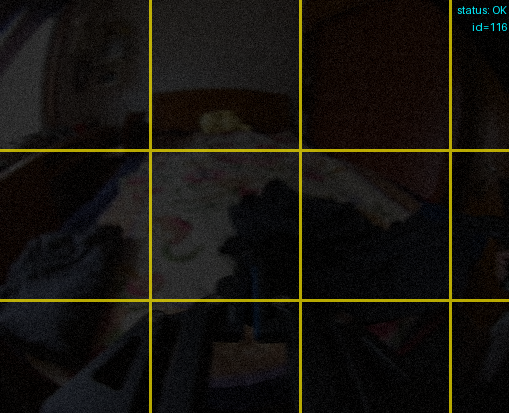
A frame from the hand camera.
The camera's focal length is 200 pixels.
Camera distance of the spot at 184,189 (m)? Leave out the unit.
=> 0.7
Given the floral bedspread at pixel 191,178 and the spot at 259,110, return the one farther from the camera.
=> spot at 259,110
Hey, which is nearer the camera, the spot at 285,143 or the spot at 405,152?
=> spot at 405,152
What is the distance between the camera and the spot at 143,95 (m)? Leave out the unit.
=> 1.5
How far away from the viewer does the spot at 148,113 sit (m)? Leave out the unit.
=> 1.6
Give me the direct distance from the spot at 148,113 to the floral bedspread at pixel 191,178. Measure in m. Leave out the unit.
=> 1.4
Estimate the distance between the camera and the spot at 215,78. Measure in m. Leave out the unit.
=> 1.6
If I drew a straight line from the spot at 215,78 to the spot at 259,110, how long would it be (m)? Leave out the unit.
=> 0.6
